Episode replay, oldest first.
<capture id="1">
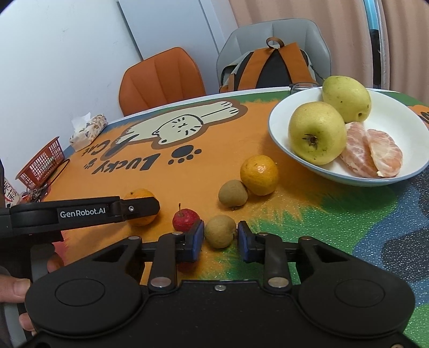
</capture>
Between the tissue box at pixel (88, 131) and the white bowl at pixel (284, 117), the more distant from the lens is the tissue box.
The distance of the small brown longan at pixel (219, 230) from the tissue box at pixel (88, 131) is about 23 inches.
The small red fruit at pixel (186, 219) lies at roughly 7 inches from the camera.
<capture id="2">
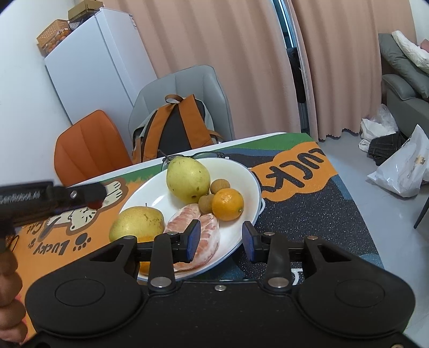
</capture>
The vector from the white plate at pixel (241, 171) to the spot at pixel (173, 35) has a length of 53 inches.
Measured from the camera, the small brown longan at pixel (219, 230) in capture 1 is 6 inches away.
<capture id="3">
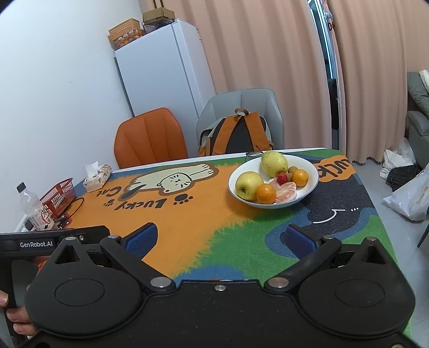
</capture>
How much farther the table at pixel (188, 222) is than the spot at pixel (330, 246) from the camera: 14 inches.
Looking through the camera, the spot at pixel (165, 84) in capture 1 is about 39 inches away.
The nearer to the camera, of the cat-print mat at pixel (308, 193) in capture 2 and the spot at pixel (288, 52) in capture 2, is the cat-print mat at pixel (308, 193) in capture 2.
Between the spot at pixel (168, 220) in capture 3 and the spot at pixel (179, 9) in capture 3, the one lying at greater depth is the spot at pixel (179, 9) in capture 3.
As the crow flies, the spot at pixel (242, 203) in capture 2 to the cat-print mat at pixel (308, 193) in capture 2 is 4 inches.
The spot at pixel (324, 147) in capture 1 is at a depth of 6 inches.
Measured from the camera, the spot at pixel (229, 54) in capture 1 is 28 inches away.
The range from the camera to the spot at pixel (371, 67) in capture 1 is 38 inches.
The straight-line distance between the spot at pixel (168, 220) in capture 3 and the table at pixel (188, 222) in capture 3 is 2 inches.
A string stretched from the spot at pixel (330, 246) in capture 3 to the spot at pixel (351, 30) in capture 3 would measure 71 inches.
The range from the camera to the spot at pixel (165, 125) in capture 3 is 48 inches.
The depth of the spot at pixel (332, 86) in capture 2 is 49 inches.
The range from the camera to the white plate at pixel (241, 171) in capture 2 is 10 inches.
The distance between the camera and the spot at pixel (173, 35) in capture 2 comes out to 44 inches.
